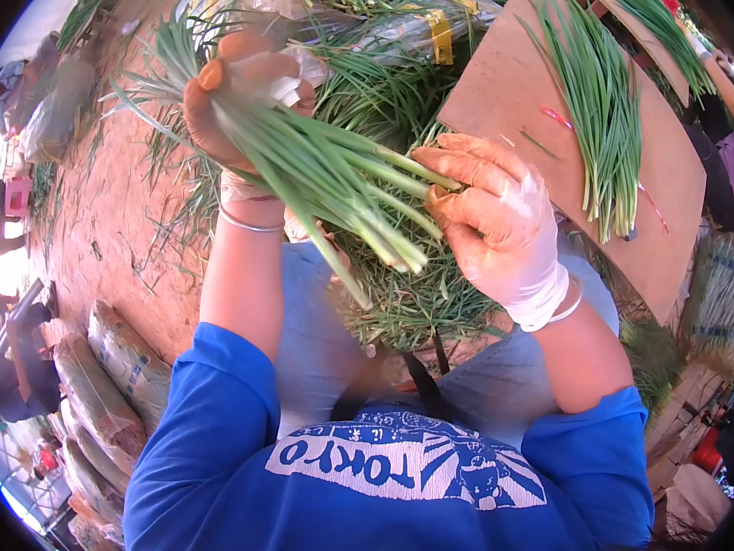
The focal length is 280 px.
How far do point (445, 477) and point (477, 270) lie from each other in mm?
154

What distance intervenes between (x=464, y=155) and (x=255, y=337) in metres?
0.242

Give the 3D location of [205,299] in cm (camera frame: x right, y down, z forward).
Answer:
(-16.1, 2.5, 24.7)

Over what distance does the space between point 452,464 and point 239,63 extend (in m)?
0.328

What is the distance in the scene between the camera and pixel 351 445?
0.679 feet

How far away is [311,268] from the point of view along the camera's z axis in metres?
0.390

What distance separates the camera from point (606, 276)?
70.0 centimetres

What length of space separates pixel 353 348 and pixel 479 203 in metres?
0.296

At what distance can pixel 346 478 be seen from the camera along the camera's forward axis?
17.1 centimetres

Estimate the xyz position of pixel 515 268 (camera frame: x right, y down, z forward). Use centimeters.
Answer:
(8.9, -0.4, 15.3)

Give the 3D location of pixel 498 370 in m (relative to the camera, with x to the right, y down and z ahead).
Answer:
(0.176, 0.128, 0.335)

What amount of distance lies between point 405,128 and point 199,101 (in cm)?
47.3

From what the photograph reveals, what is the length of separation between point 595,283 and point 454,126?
273mm

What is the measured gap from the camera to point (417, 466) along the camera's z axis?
0.181 m

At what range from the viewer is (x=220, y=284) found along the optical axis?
24.0 centimetres

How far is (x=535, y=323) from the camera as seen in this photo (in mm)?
179

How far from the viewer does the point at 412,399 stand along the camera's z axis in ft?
1.342

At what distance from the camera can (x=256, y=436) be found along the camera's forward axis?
197 millimetres
